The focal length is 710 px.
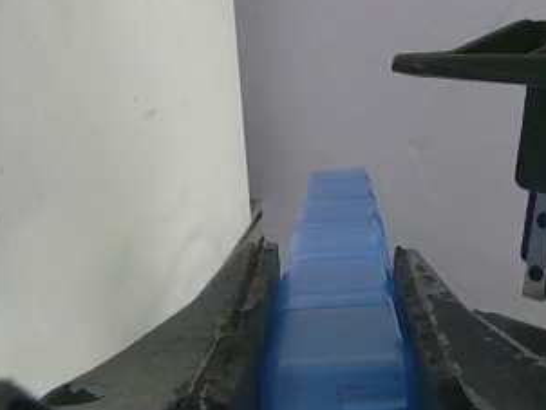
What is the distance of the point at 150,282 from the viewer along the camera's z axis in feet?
1.60

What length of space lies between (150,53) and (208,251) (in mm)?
191

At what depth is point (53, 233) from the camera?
0.37 metres

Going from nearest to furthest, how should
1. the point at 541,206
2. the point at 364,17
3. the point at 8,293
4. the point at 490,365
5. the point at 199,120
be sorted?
the point at 490,365 → the point at 541,206 → the point at 8,293 → the point at 199,120 → the point at 364,17

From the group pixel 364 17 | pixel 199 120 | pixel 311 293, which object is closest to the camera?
pixel 311 293

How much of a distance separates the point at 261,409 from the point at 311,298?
22 millimetres

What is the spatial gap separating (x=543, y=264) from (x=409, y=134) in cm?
46.5

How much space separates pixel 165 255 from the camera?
51.1 centimetres

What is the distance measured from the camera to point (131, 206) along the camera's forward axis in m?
0.46

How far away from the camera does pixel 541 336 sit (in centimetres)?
23.8

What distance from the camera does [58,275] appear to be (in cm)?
37.8

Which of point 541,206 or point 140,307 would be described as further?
point 140,307

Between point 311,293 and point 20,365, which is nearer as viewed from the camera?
point 311,293

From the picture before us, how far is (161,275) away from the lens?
0.51m

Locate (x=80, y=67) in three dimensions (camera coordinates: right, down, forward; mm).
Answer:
(-103, -74, 387)

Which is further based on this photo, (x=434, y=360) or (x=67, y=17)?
(x=67, y=17)

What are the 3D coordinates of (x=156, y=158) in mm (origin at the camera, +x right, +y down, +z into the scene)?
(-78, -32, 489)

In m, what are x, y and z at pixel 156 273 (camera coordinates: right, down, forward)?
(-0.079, 0.047, 0.499)

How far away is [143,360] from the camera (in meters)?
0.09

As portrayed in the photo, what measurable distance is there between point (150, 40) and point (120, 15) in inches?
1.78

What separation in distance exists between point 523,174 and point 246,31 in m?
0.49

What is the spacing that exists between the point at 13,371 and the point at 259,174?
438 mm

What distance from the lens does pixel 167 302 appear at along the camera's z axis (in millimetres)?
519
